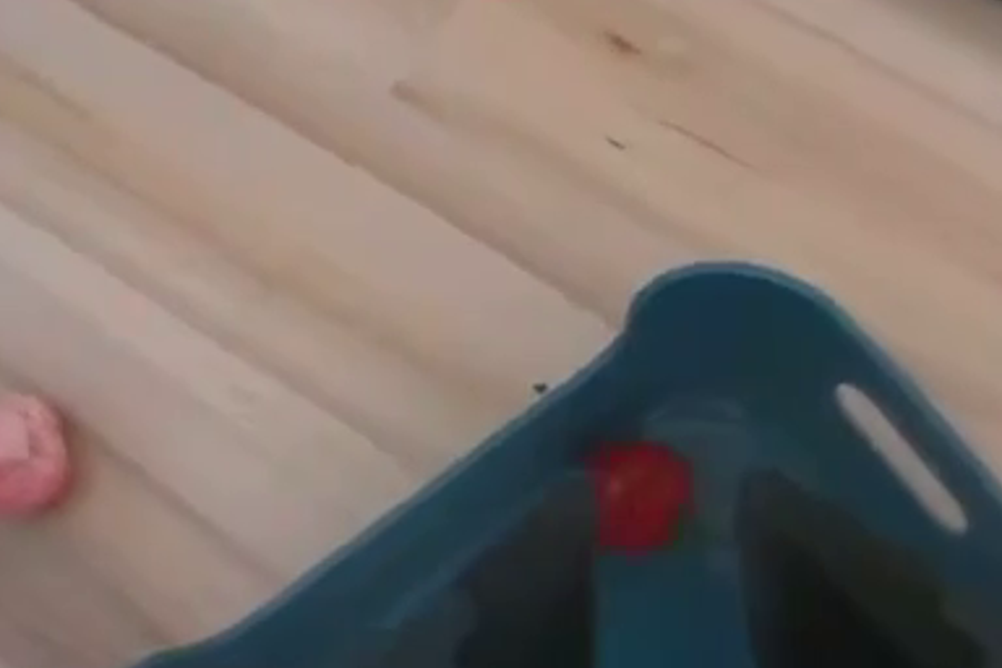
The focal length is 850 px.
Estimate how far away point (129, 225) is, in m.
0.221
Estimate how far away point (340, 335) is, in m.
0.211
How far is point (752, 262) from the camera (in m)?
0.211
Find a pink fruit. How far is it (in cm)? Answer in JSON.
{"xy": [3, 452], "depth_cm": 20.0}
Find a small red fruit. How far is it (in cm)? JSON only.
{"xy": [640, 497], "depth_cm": 17.9}
